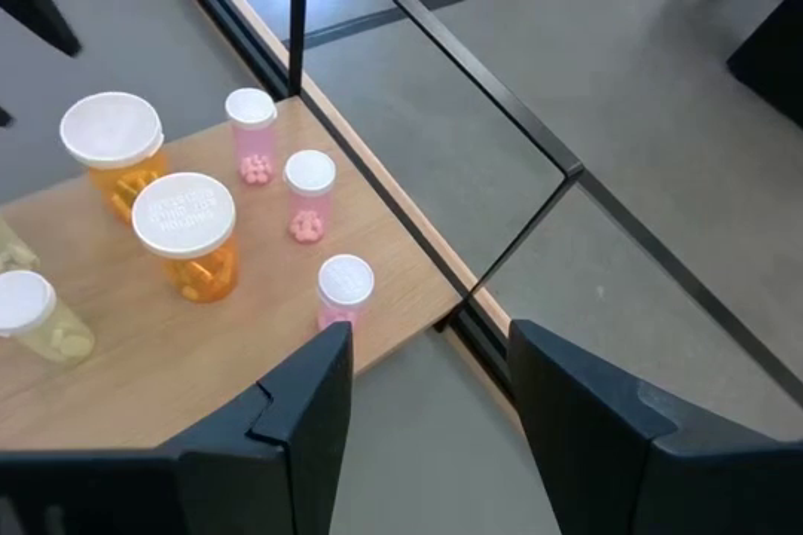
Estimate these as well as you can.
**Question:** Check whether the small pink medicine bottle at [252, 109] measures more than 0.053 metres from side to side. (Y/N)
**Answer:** N

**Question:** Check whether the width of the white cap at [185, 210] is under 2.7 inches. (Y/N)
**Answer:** Y

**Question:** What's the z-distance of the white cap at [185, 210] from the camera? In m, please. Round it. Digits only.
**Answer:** 0.22

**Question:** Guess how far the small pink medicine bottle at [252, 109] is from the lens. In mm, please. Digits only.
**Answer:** 265

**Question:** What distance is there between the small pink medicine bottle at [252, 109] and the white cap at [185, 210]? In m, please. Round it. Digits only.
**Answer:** 0.08

